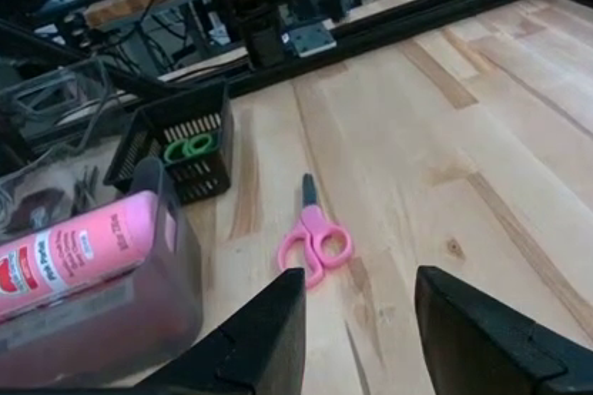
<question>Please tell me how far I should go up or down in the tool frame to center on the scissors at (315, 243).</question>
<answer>Move 0.087 m down.</answer>
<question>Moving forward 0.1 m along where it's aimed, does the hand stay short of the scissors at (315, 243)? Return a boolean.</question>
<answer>true</answer>
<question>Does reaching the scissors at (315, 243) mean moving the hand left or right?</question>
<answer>It's left for the scissors at (315, 243).</answer>
